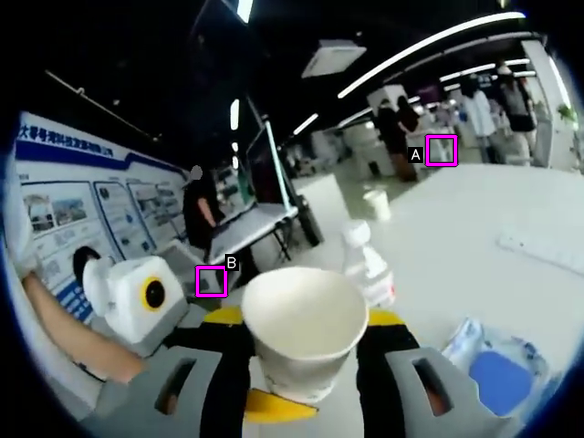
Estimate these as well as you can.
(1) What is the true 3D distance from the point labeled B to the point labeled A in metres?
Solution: About 2.94 m
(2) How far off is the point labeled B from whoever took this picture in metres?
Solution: About 1.37 m
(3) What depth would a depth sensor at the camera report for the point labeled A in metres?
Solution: About 1.88 m
